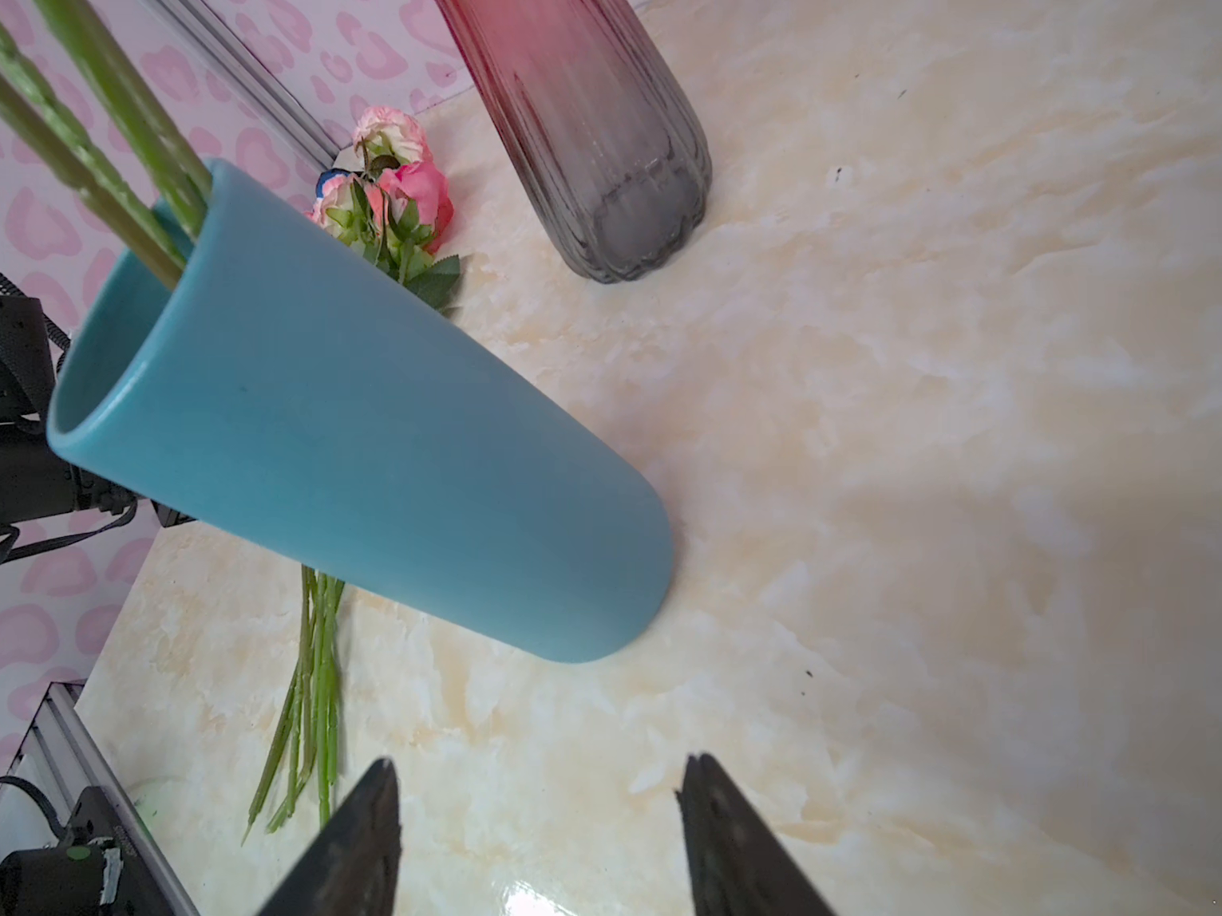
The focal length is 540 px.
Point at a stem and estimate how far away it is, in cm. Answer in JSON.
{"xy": [177, 171], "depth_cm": 10.8}
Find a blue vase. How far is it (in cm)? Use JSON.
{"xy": [278, 396], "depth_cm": 11.3}
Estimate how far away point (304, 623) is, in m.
0.379
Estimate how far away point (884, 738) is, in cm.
18.9
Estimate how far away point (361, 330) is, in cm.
12.7
